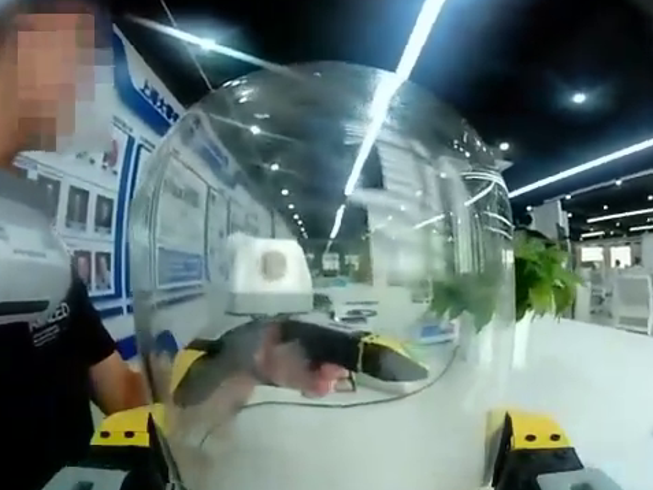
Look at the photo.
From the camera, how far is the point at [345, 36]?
198 cm, roughly.
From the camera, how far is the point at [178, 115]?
227 cm, roughly.
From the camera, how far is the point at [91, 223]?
124 cm, roughly.
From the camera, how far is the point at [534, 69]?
179 cm, roughly.
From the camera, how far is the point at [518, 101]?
230 cm, roughly.
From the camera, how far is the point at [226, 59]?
219 cm, roughly.
